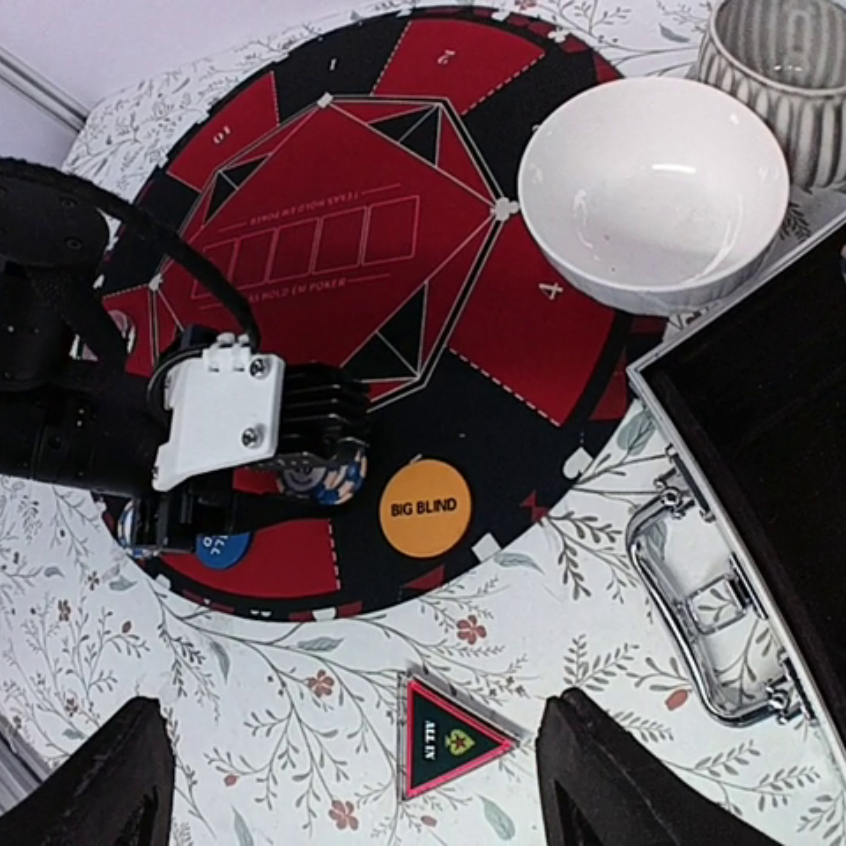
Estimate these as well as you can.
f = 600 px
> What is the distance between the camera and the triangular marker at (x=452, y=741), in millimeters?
Around 250 millimeters.
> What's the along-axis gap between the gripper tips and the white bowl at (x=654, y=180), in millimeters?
Around 207 millimeters.
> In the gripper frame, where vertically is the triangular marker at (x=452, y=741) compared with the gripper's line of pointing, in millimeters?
Down by 154 millimeters.
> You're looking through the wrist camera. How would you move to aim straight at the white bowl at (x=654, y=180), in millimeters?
Right by 146 millimeters, up by 86 millimeters.
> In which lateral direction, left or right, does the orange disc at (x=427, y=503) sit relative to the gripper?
Right.
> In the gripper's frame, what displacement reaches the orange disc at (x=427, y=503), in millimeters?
Right by 39 millimeters, down by 74 millimeters, forward by 185 millimeters.
